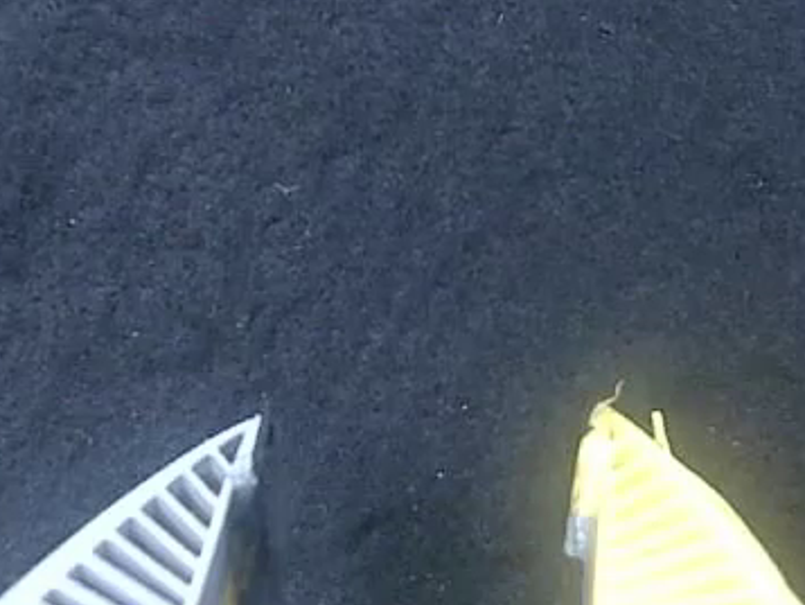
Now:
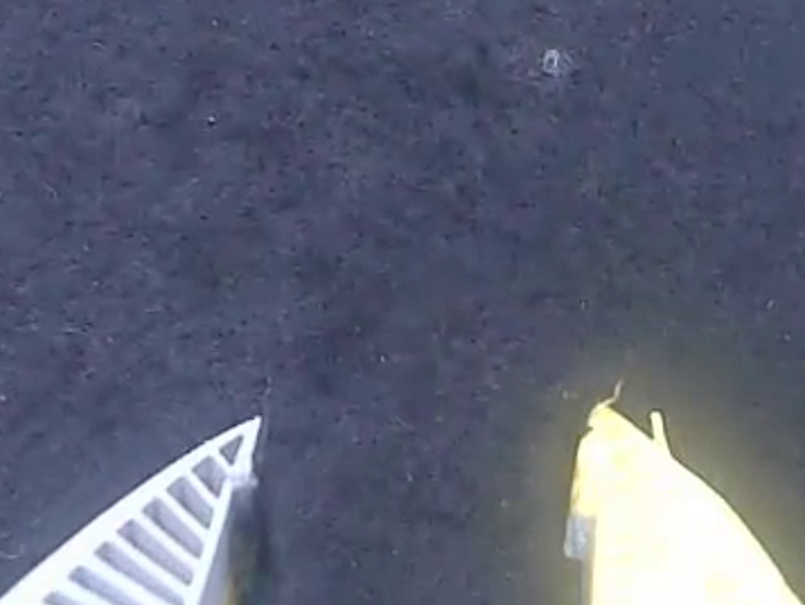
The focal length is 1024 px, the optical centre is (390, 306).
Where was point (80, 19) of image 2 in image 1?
out of view
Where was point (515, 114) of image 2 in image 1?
out of view
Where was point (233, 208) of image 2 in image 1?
out of view
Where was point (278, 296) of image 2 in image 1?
out of view
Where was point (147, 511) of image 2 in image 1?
on the gripper
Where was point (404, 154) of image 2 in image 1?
out of view
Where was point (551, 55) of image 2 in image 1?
out of view
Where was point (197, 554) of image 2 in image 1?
on the gripper
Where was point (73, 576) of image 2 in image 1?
on the gripper
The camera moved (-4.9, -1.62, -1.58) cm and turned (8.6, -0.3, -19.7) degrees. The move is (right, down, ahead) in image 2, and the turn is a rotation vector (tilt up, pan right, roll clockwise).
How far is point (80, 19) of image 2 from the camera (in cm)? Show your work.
In image 1: out of view, so can't triangulate
Depth ~ 21.3 cm
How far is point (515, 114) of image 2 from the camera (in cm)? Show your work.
In image 1: out of view, so can't triangulate
Depth ~ 23.6 cm
